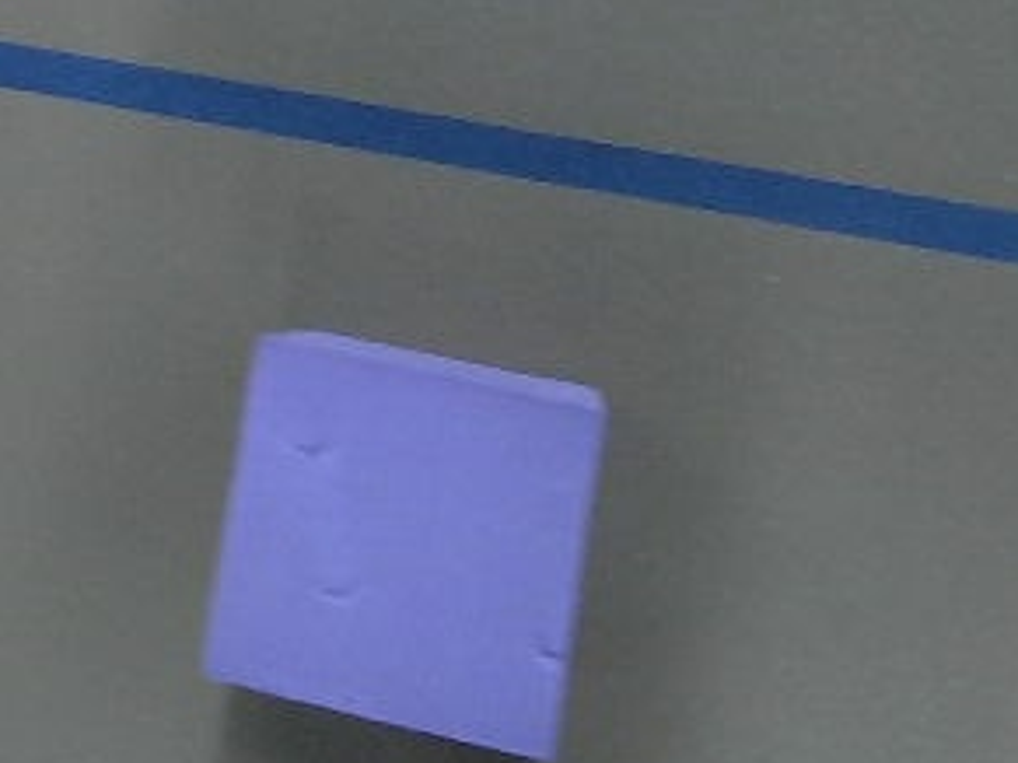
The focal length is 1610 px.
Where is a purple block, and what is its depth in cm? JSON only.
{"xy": [411, 495], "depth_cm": 27.6}
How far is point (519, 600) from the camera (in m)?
0.271
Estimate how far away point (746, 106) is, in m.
0.327
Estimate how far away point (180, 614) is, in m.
0.342
